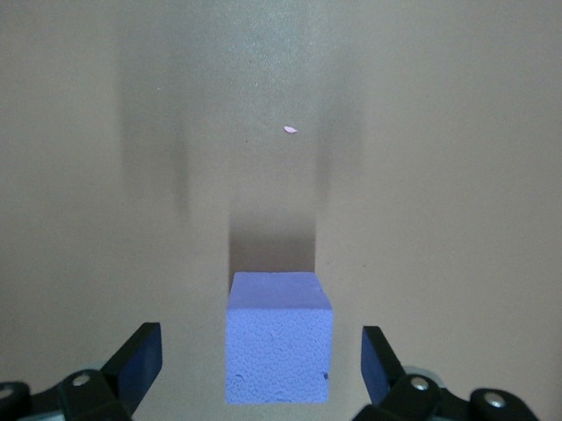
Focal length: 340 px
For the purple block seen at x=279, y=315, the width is 5.9 centimetres.
